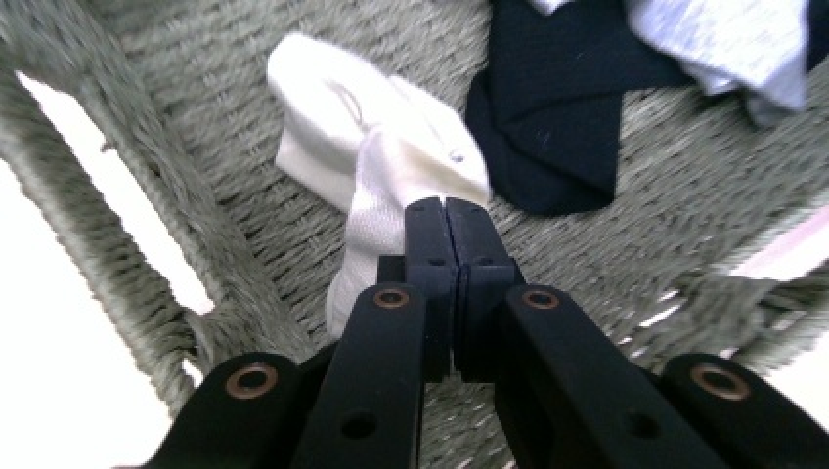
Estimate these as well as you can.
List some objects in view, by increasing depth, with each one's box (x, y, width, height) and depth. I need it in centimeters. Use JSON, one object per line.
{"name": "light gray sock", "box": [626, 0, 181, 127], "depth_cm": 19.0}
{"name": "gray woven basket", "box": [0, 0, 829, 467], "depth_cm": 19.6}
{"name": "black sock", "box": [465, 0, 225, 215], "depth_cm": 20.0}

